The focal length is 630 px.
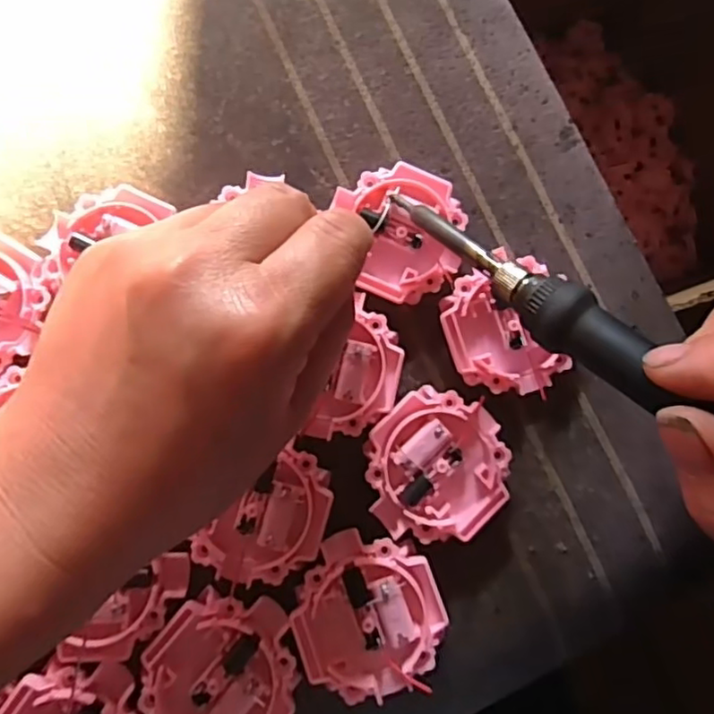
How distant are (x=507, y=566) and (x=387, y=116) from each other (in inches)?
7.35

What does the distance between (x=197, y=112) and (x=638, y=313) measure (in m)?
0.20

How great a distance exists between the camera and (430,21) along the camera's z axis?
9.91 inches

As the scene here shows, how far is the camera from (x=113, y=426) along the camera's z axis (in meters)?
0.17

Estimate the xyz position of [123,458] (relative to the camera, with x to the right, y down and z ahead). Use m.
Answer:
(-0.057, 0.023, 0.166)

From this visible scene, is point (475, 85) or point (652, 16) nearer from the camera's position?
point (475, 85)

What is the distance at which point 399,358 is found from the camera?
0.802ft

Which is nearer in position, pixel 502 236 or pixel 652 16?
pixel 502 236

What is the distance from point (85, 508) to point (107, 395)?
0.094 feet

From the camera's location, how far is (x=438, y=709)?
10.66 inches

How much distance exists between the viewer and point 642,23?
761mm

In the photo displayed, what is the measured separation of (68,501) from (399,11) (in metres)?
0.22

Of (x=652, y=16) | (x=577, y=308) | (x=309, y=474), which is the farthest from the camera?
(x=652, y=16)

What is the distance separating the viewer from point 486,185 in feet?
0.83

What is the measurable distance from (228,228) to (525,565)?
176 mm

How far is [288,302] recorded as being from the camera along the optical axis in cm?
16.1

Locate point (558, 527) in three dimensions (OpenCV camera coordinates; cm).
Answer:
(7.9, 6.3, 25.8)

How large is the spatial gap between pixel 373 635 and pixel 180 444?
121 millimetres

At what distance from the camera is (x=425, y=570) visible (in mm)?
246

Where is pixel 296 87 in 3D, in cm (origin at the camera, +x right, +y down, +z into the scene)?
(-2.5, -11.6, 25.2)

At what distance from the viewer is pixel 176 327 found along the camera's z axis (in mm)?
156

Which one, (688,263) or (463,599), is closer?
(463,599)

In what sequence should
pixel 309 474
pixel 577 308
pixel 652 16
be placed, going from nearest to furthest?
pixel 577 308
pixel 309 474
pixel 652 16
